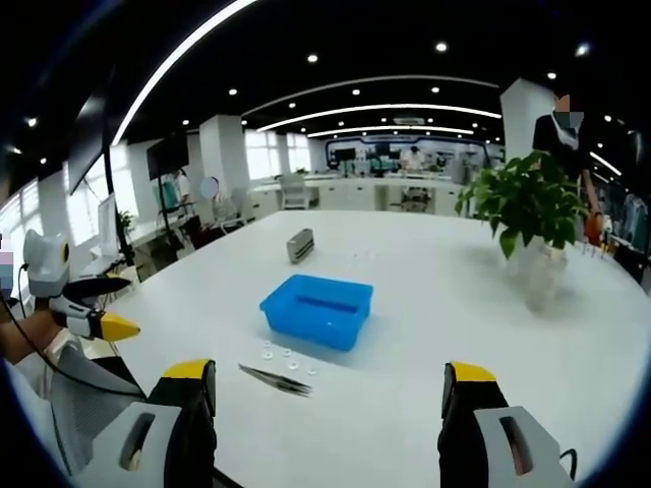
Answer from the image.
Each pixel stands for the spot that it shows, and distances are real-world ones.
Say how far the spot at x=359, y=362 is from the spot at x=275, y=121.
236.9 inches
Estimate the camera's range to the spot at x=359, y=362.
The spot at x=359, y=362 sits about 11.3 inches away.
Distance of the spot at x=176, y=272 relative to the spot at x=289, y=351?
Just about 22.6 inches.
